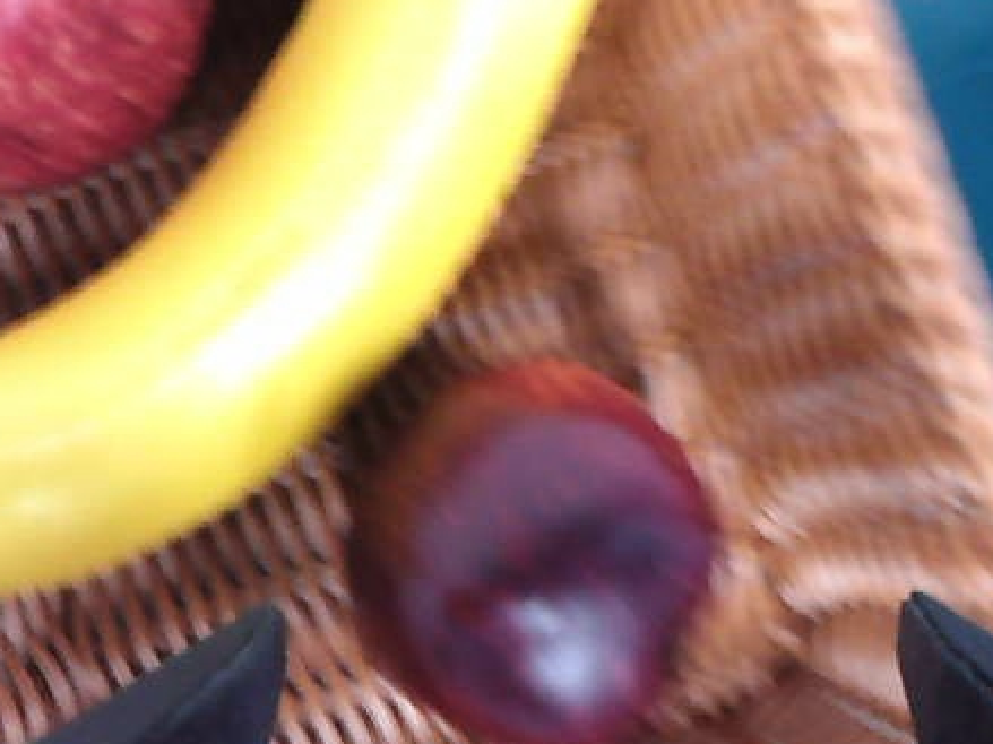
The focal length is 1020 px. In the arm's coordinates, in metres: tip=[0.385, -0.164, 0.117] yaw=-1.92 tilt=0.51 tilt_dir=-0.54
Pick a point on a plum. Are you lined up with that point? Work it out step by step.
Plum: at (537, 557)
Spot straight below the gripper: (585, 612)
Error right in the image ≈ -0.006 m
Error up in the image ≈ 0.008 m
Image right, in the arm's axes = (cos(yaw), sin(yaw)) = (cos(-1.92), sin(-1.92)) = (-0.342, -0.940)
Image up, in the arm's axes = (-sin(yaw), cos(yaw)) = (0.940, -0.342)
Move = error right × image right + error up × image up = -0.006 × (-0.342, -0.940) + 0.008 × (0.940, -0.342) = (0.010, 0.003) m
Goal = tip + move = (0.385, -0.164) + (0.010, 0.003) = (0.395, -0.161) m
Length of the move = √(0.010² + 0.003²) = 0.010 m
Lined up (within 0.02 m)? 0.010 < 0.02, so yes
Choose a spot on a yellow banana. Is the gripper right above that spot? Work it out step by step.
Yellow banana: at (238, 315)
Spot straight below the gripper: (585, 612)
Error right in the image ≈ -0.052 m
Error up in the image ≈ 0.045 m
Image right, in the arm's axes = (cos(yaw), sin(yaw)) = (cos(-1.92), sin(-1.92)) = (-0.342, -0.940)
Image up, in the arm's axes = (-sin(yaw), cos(yaw)) = (0.940, -0.342)
Move = error right × image right + error up × image up = -0.052 × (-0.342, -0.940) + 0.045 × (0.940, -0.342) = (0.060, 0.033) m
Goal = tip + move = (0.385, -0.164) + (0.060, 0.033) = (0.445, -0.131) m
Length of the move = √(0.060² + 0.033²) = 0.068 m
Lined up (within 0.02 m)? 0.068 ≥ 0.02, so no
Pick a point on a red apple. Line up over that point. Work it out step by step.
Red apple: at (14, 7)
Spot straight below the gripper: (585, 612)
Error right in the image ≈ -0.078 m
Error up in the image ≈ 0.082 m
Image right, in the arm's axes = (cos(yaw), sin(yaw)) = (cos(-1.92), sin(-1.92)) = (-0.342, -0.940)
Image up, in the arm's axes = (-sin(yaw), cos(yaw)) = (0.940, -0.342)
Move = error right × image right + error up × image up = -0.078 × (-0.342, -0.940) + 0.082 × (0.940, -0.342) = (0.104, 0.045) m
Goal = tip + move = (0.385, -0.164) + (0.104, 0.045) = (0.489, -0.119) m
Length of the move = √(0.104² + 0.045²) = 0.113 m
Lined up already (within 0.02 m)? 0.113 ≥ 0.02, so no
